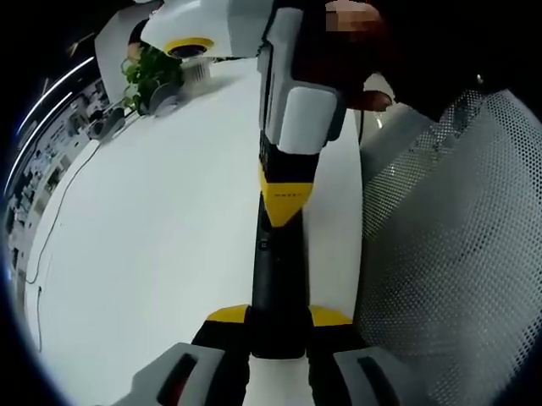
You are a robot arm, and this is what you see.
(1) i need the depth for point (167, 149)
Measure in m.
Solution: Around 0.246m.
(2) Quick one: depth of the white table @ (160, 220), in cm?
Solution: Maybe 16.8cm.
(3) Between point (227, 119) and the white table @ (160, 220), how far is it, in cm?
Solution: I get 21.8cm.
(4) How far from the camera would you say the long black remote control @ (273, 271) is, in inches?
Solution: Somewhere near 5.0in.
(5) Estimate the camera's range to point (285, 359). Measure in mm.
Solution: I'd say 100mm.
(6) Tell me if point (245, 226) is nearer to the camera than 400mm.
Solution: Yes
